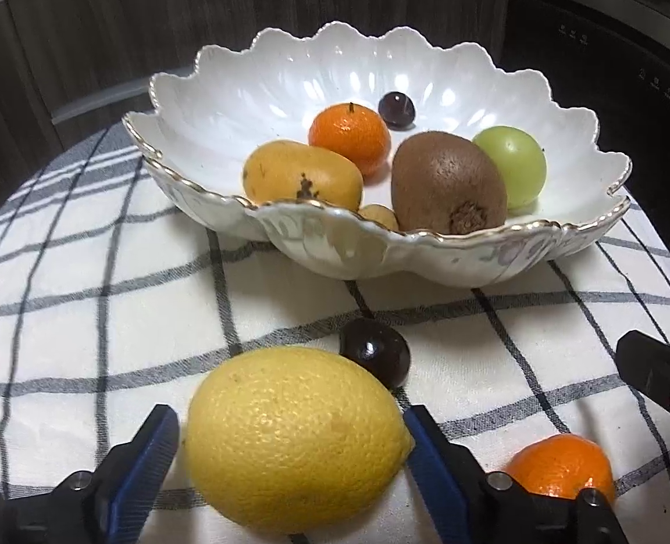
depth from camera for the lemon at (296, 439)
2.9 inches
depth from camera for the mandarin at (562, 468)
3.1 inches
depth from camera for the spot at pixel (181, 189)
4.4 inches
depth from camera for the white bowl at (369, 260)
4.5 inches
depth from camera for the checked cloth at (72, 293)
6.1 inches
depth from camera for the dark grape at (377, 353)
4.8 inches
